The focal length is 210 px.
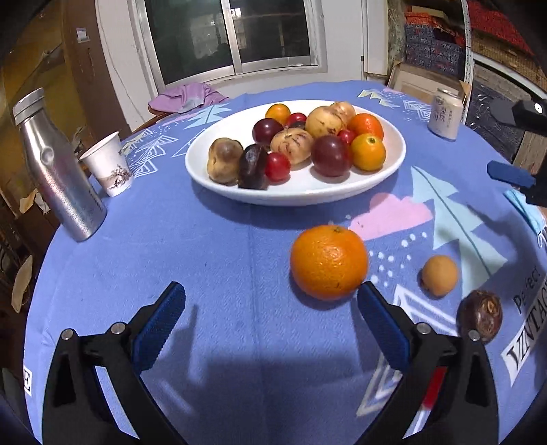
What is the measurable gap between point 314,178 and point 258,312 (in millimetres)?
133

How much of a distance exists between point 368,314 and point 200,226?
0.155m

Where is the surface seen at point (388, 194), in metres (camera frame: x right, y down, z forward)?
(0.118, -0.031, 0.184)

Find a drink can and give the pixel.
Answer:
(444, 113)

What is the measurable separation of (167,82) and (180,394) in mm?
1614

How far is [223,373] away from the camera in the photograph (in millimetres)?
101

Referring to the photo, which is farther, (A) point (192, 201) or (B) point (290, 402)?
(A) point (192, 201)

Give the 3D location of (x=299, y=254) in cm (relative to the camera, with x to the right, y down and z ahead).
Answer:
(1.6, 1.5, 11.1)

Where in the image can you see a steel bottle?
[58, 164]

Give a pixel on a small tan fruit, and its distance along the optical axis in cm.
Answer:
[439, 276], 10.1 cm

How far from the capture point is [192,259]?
16.3 cm

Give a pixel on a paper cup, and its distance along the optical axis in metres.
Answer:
[108, 164], 0.226 metres

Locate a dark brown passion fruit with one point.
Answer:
(480, 320)

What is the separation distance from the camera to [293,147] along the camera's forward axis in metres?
0.193

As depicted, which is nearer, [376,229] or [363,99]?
[376,229]

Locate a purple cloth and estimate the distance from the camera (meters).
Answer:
(188, 98), 0.860 meters

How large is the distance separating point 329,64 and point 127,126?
1419 millimetres

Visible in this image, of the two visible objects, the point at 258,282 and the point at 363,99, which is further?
the point at 363,99

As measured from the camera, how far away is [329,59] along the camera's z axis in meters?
1.050

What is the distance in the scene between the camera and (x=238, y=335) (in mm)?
118

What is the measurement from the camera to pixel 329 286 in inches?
4.04

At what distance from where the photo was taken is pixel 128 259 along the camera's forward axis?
0.171 metres

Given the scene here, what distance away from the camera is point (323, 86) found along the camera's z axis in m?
0.495
